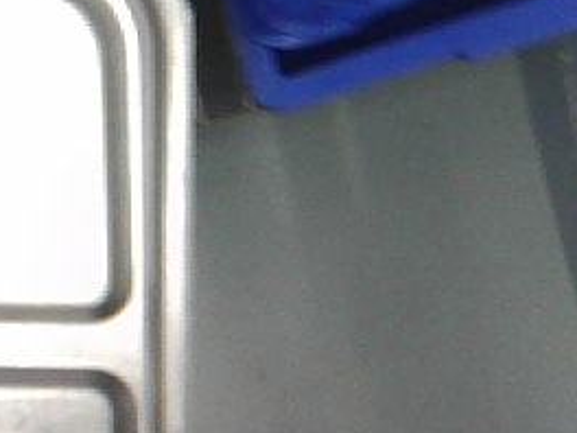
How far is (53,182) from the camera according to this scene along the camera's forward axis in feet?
0.445

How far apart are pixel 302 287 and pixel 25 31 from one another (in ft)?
3.000

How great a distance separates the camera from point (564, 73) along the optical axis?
107.6 cm

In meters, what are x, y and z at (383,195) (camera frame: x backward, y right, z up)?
(-1.042, 0.089, 0.019)

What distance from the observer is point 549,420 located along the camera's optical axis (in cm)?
99.6

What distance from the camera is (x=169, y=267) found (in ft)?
0.444

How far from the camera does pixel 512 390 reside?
100.4 centimetres

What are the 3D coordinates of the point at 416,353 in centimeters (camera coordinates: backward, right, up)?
(-105.7, 12.2, -13.2)

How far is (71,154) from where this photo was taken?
136 mm

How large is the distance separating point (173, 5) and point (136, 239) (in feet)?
0.096

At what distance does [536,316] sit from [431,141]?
0.188m

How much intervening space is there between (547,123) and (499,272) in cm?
14.5

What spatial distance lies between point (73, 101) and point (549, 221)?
37.53 inches

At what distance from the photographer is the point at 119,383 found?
0.439 ft

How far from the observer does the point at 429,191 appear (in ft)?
3.417

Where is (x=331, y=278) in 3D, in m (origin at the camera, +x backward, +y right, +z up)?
(-1.051, 0.041, -0.060)

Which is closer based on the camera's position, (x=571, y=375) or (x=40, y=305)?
(x=40, y=305)

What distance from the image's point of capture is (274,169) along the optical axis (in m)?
1.028

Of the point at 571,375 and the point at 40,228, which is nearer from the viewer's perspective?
the point at 40,228

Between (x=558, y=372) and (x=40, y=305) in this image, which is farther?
(x=558, y=372)

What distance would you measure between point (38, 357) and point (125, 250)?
18 mm
